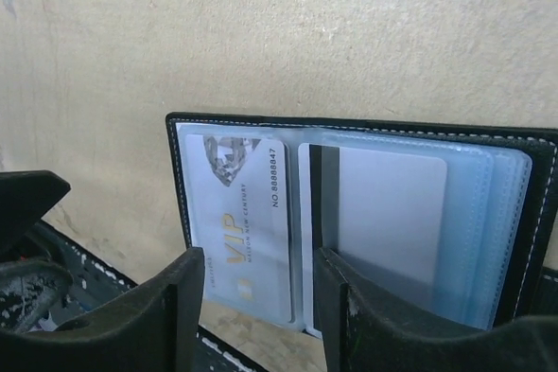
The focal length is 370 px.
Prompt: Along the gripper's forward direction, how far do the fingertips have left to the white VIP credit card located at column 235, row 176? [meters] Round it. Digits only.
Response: 0.03

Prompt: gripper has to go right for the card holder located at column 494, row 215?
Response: yep

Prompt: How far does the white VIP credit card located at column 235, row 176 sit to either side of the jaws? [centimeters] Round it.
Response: left: 1

